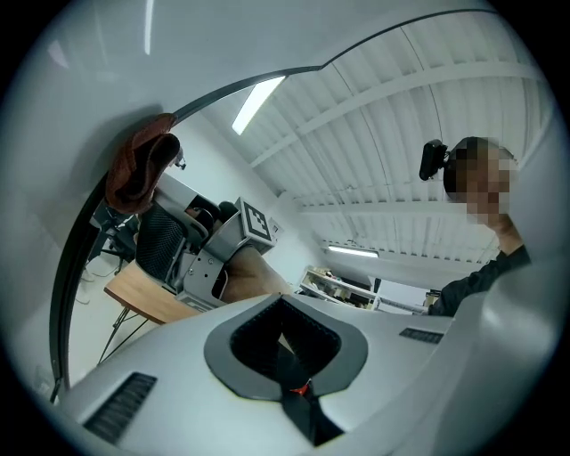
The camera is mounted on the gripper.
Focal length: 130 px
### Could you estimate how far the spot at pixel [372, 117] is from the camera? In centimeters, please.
Close to 100.3 cm.

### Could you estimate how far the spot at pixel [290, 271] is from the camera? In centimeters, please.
Close to 322.1 cm.

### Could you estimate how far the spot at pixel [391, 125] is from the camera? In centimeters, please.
Close to 95.0 cm.

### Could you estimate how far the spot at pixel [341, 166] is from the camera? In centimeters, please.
Close to 175.7 cm.

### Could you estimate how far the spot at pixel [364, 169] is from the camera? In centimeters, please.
Close to 157.4 cm.

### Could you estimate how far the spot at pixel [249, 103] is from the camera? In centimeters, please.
Close to 118.2 cm.

